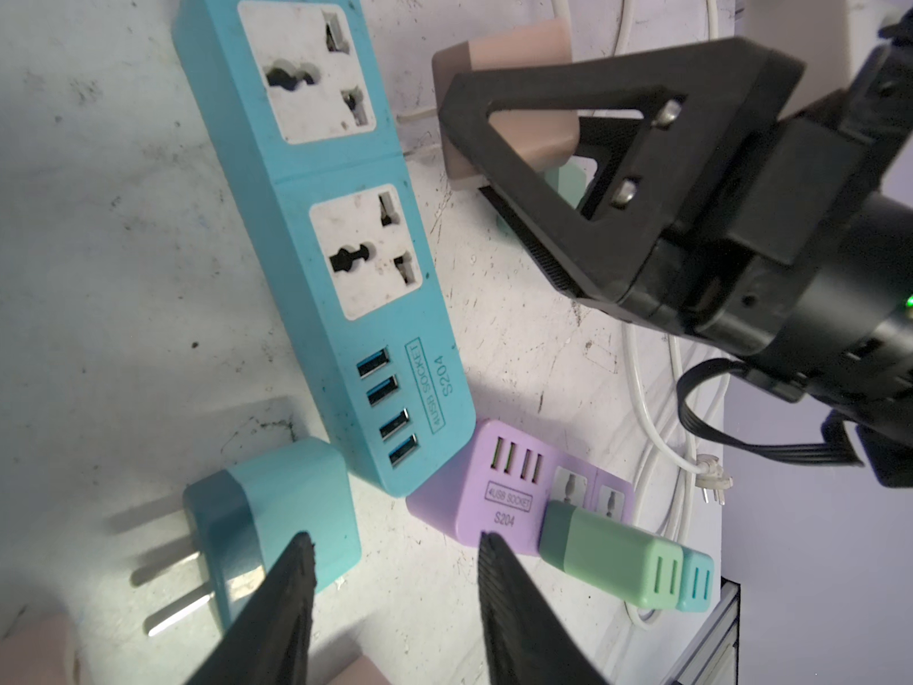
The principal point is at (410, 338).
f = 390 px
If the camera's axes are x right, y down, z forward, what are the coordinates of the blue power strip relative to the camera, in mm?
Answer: (-21, -28, 116)
